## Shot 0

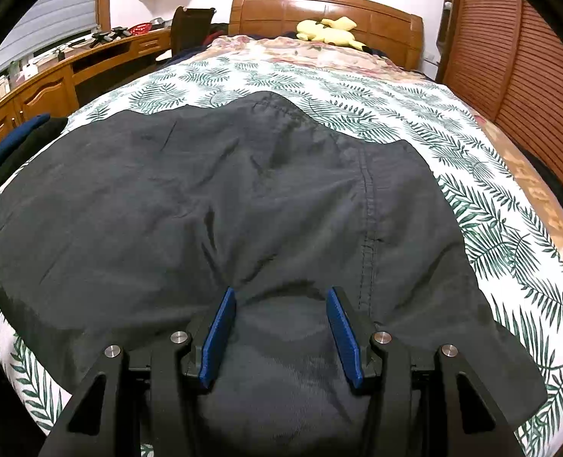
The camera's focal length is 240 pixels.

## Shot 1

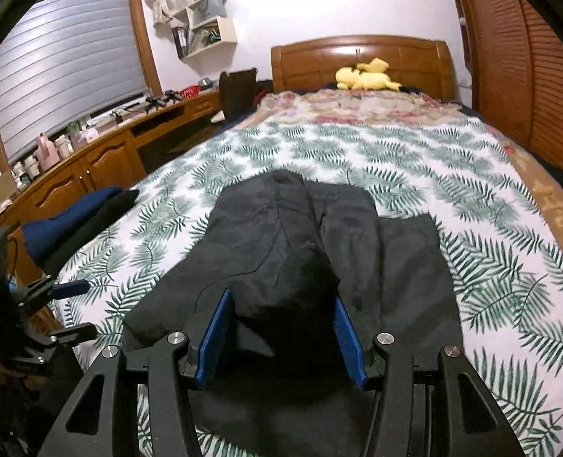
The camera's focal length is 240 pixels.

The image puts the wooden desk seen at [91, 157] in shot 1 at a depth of 35.2 in.
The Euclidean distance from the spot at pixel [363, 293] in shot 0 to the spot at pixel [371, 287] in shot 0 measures 0.3 in.
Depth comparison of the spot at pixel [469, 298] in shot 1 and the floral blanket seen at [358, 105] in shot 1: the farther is the floral blanket seen at [358, 105] in shot 1.
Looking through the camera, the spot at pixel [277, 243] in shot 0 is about 6.5 in away.
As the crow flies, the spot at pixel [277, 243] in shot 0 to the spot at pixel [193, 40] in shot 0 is 57.8 in.
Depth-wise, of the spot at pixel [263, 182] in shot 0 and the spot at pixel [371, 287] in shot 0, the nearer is the spot at pixel [371, 287] in shot 0.
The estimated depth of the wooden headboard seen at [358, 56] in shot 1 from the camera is 49.5 in.
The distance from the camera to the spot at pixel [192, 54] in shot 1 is 60.9 in.
